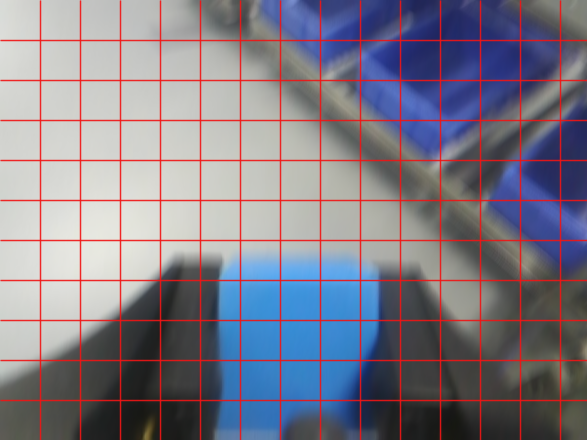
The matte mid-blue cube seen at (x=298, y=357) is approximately 3.6 cm in width.
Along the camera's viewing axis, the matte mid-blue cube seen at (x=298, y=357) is 10.7 cm out.
